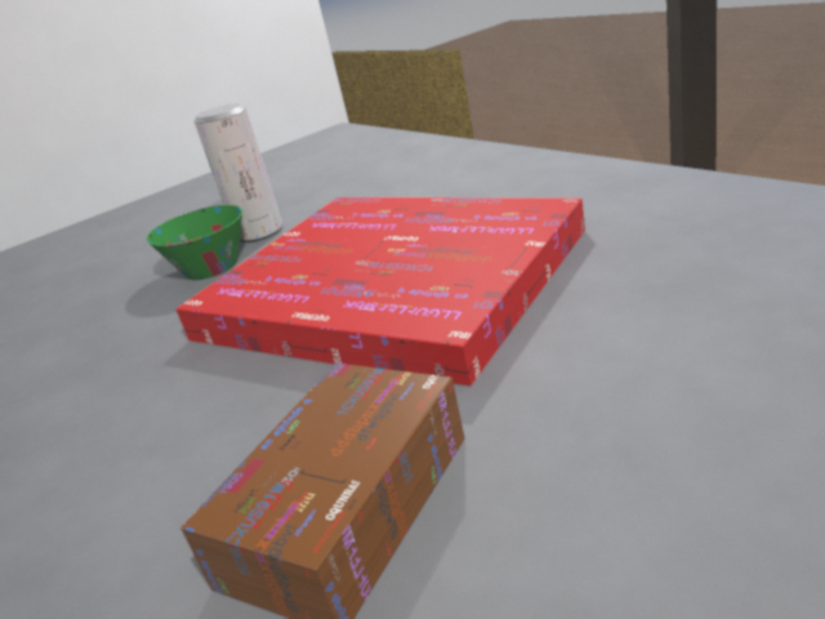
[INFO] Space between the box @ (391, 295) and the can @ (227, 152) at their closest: 6.8 cm
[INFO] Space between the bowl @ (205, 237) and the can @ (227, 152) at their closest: 0.6 cm
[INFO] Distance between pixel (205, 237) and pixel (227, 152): 10.2 cm
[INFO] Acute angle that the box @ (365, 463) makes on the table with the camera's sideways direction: 63°
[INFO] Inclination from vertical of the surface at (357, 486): 90°
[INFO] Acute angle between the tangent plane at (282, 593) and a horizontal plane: 90°
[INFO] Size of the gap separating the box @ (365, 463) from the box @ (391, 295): 4.6 cm
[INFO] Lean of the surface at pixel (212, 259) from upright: 24°
